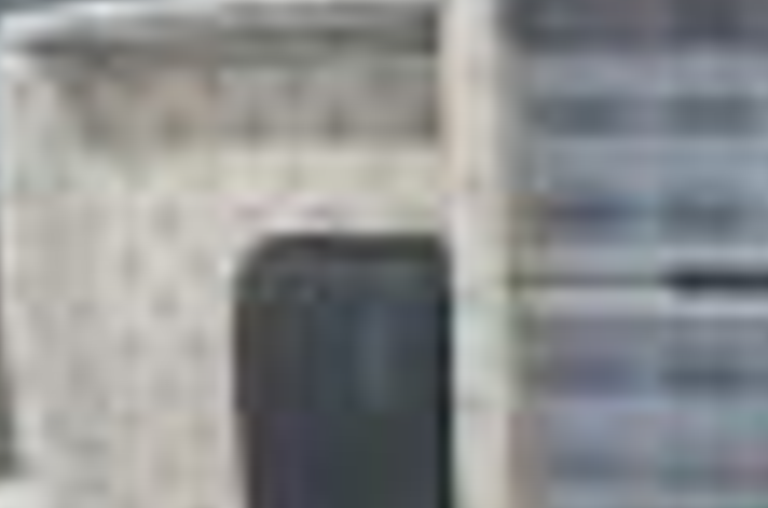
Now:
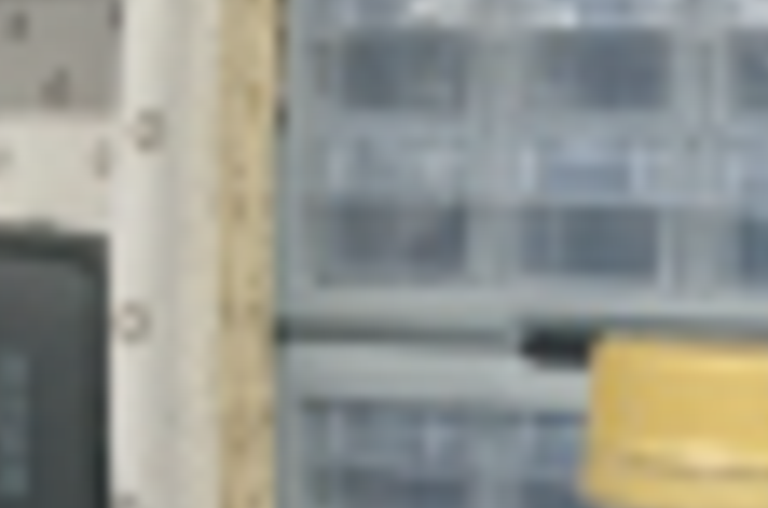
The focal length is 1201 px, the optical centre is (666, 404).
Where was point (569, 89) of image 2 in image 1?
[689, 125]
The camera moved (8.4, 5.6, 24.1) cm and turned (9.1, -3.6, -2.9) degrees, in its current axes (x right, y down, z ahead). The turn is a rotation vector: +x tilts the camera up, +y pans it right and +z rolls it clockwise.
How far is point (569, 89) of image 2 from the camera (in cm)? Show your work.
In image 1: (689, 125)
Lens distortion: too large to triangulate
Depth by eye ≈ 36.3 cm
